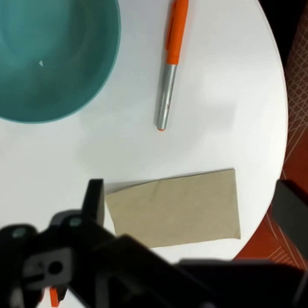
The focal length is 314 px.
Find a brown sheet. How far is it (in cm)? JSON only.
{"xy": [179, 209], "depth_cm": 41.9}
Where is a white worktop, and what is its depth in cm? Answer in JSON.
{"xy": [32, 171], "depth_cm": 40.0}
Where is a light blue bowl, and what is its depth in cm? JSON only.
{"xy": [19, 81], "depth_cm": 32.3}
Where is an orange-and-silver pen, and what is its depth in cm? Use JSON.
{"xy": [171, 64], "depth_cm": 32.7}
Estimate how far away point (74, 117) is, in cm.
36.5
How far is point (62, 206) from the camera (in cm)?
42.3
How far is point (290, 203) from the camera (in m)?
0.14
